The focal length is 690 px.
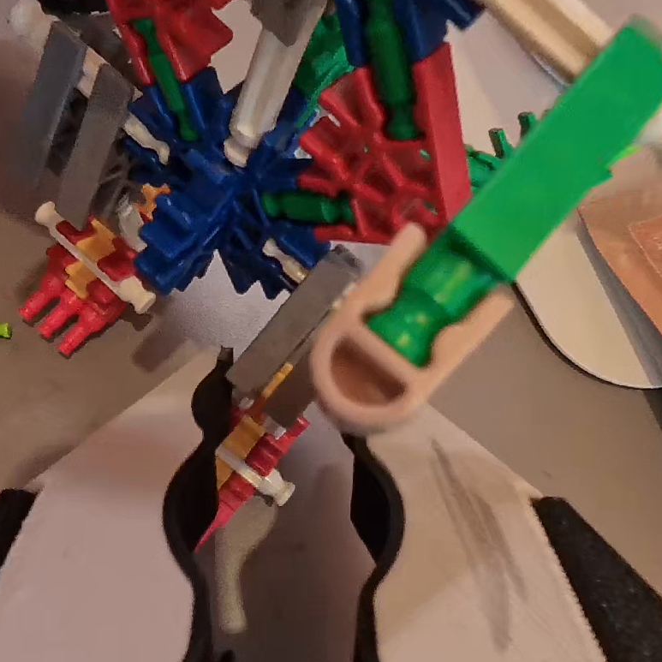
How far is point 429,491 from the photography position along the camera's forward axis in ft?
0.310

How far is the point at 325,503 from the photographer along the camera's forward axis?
169 millimetres

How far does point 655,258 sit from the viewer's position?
20.2 cm

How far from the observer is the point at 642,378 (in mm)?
193

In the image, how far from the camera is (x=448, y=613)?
75 mm

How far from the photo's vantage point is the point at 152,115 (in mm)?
114
